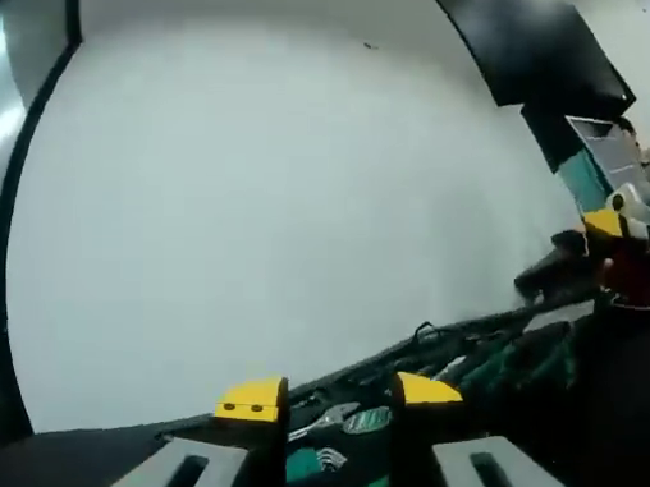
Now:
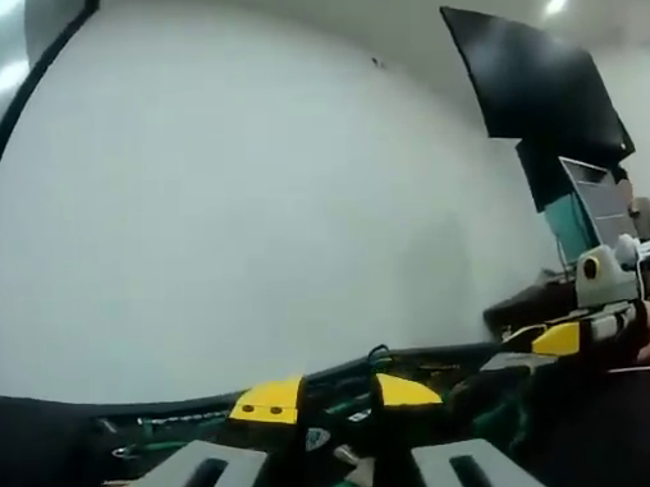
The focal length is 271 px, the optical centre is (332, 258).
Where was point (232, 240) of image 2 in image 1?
[264, 242]
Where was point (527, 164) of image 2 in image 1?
[535, 126]
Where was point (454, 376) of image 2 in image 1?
[500, 340]
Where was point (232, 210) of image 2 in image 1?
[259, 212]
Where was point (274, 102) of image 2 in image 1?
[280, 102]
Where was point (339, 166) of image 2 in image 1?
[355, 154]
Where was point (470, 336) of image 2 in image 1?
[508, 302]
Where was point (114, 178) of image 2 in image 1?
[136, 200]
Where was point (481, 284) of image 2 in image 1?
[509, 250]
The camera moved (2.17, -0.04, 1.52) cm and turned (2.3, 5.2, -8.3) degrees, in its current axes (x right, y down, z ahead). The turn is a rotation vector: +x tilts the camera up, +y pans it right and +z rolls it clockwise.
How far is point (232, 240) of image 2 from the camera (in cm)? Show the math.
Match in image 1: (264, 242)
Lens distortion: small
Corrected for the turn = (264, 242) rotated by (-2.3, -5.2, 8.3) degrees = (240, 241)
Shift in x = 240 - 232 = 8 px, too small to triangulate
Depth by eye: about 63.8 cm
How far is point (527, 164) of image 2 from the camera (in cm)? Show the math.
Match in image 1: (535, 126)
Lens distortion: too large to triangulate
Depth by eye: about 94.1 cm
